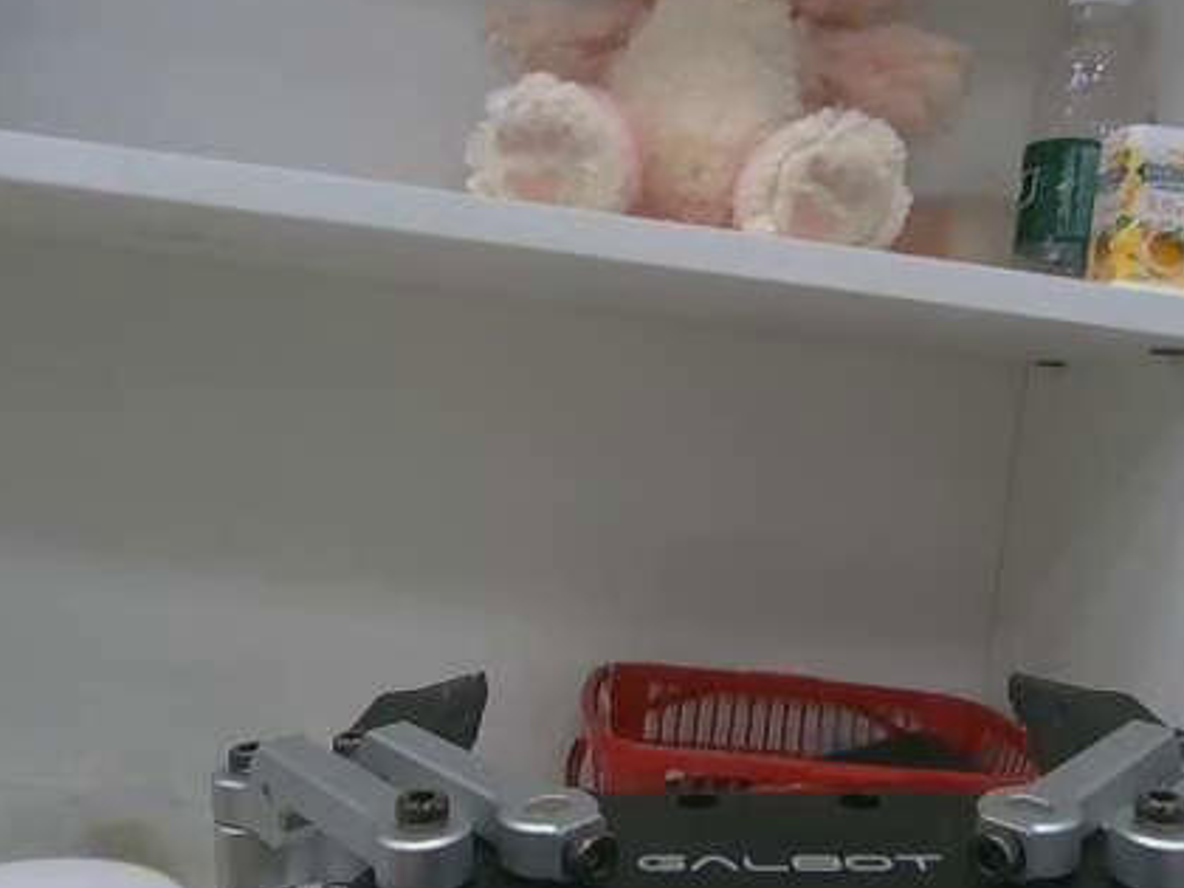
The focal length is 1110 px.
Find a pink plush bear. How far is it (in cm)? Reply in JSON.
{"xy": [745, 94], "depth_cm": 54.0}
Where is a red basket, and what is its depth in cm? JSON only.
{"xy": [807, 723], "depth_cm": 68.4}
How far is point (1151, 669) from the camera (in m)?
0.51
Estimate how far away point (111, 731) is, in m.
0.66
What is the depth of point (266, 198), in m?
0.43
